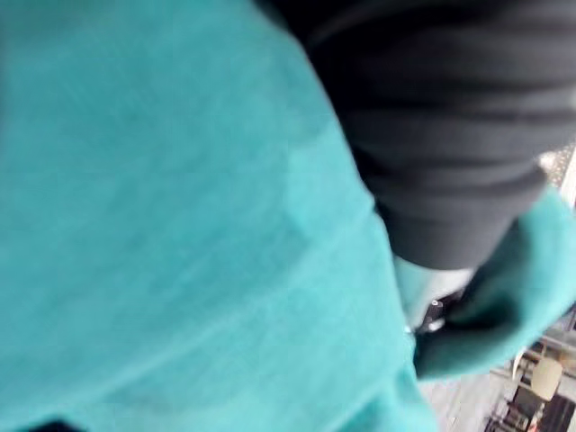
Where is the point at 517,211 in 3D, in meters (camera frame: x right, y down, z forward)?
(0.060, -0.003, 0.073)

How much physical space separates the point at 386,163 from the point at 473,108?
0.073 feet

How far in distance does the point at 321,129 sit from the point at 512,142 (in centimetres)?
4.4

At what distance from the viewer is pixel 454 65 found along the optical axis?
0.059 metres

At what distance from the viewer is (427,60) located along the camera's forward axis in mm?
65

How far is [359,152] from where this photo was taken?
0.077 meters

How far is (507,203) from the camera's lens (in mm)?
72

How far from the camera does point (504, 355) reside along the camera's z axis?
0.295 feet

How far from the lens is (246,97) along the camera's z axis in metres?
0.061

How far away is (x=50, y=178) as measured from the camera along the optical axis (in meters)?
0.044

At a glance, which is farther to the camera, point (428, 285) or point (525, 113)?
point (428, 285)

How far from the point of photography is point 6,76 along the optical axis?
0.048m

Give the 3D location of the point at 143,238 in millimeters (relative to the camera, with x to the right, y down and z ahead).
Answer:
(-29, 3, 51)

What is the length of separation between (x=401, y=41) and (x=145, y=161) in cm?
6.7

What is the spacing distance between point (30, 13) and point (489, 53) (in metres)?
0.094

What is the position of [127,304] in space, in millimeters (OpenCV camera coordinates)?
(-33, 16, 54)

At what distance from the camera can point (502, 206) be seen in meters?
0.072

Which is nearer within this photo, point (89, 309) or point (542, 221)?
point (89, 309)

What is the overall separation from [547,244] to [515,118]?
0.044m

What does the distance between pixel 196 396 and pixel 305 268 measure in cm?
4.0
